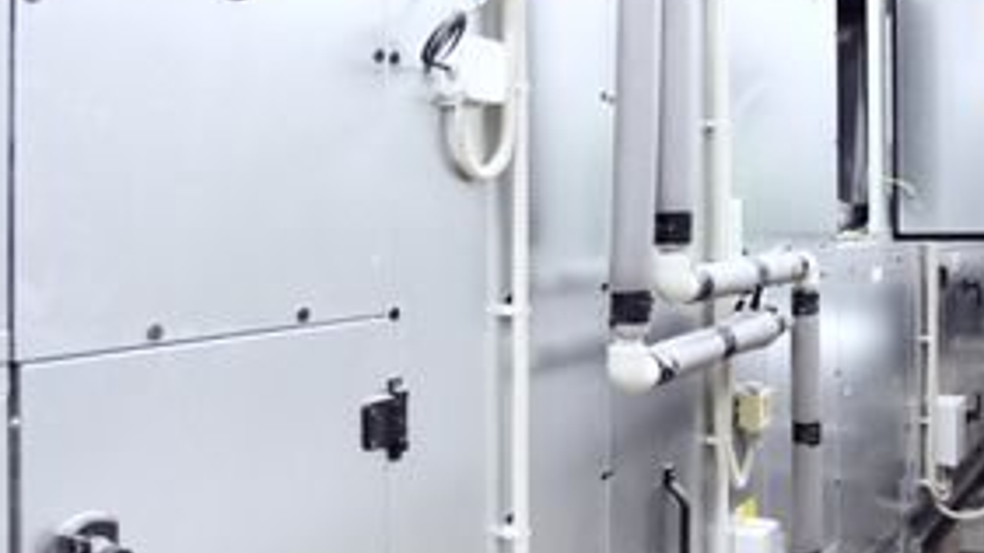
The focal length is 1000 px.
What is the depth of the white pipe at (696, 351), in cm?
153.7
